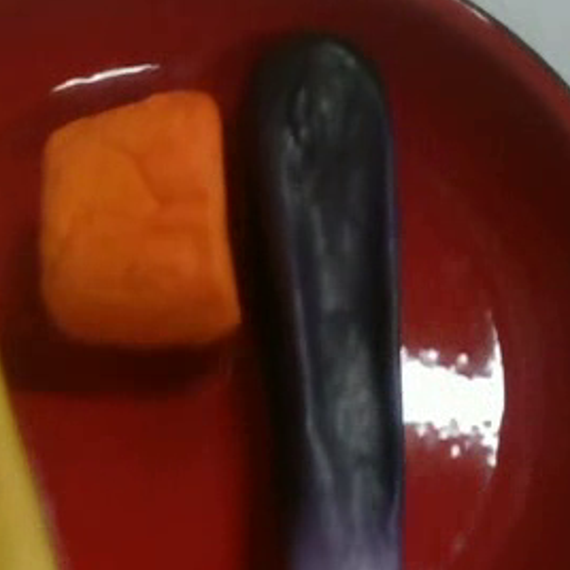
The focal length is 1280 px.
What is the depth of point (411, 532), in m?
0.349
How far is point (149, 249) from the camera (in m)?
0.315
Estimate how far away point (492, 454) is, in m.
0.355
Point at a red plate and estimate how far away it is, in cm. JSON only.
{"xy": [543, 388], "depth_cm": 35.9}
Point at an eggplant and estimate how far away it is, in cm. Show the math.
Pixel: (322, 137)
Opposite edges: (278, 417), (401, 410)
Apparent span = sqrt((401 - 278)^2 + (417 - 410)^2) = 123 px
Real span: about 3.1 cm
Depth = focal length * real span / apparent span = 1280 * 3.1 / 123 = 32.3 cm
